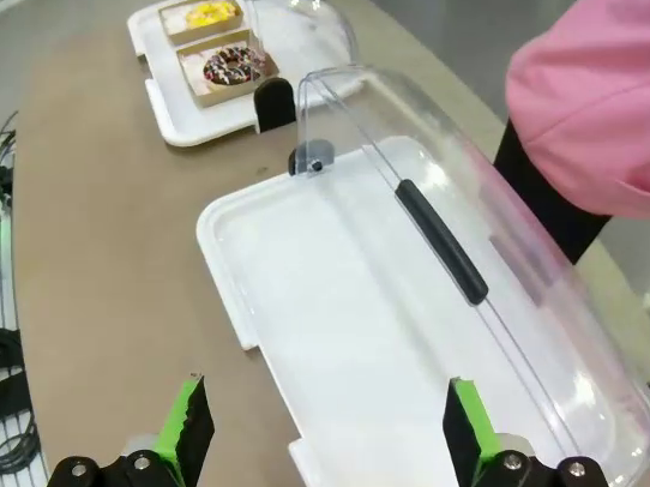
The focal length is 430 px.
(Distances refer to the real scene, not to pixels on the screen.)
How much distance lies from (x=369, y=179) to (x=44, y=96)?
61.1 centimetres

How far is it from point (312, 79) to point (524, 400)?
37.4 cm

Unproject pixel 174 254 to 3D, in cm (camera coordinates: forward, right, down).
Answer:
(48.1, -17.3, 1.2)

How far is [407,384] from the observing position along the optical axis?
404 millimetres

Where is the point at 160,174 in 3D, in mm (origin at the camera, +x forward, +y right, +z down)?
(544, -218, -93)

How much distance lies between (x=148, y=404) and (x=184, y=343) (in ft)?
0.245

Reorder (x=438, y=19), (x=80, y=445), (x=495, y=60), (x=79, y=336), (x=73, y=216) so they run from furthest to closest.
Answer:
(x=438, y=19) → (x=495, y=60) → (x=73, y=216) → (x=79, y=336) → (x=80, y=445)

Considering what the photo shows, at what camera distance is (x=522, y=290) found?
0.261m

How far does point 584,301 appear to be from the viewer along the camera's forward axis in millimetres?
272

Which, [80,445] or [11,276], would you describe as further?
[11,276]

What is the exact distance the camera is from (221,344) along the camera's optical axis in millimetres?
426

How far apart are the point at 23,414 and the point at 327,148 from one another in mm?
573

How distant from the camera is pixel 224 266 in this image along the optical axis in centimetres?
44.6

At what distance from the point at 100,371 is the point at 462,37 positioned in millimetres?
2450

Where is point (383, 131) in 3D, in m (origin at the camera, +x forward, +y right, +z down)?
(0.330, 0.045, -0.088)

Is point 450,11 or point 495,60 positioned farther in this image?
point 450,11

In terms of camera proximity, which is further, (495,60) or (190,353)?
(495,60)

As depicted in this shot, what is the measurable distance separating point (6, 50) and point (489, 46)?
3.184m

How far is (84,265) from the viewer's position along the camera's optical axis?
1.546ft

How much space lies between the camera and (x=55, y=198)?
20.69 inches

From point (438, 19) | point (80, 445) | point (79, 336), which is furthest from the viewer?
point (438, 19)

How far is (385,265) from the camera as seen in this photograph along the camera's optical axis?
47.4 cm

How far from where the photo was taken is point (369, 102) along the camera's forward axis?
0.351 metres
